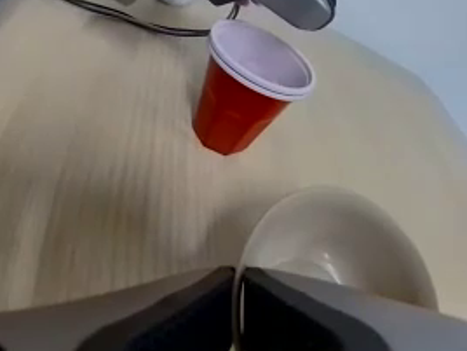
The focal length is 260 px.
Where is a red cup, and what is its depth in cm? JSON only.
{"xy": [253, 75], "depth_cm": 14.0}
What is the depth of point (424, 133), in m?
0.448
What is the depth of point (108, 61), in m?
0.216
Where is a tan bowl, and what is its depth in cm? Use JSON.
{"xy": [326, 234], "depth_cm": 14.2}
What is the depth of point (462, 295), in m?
0.219
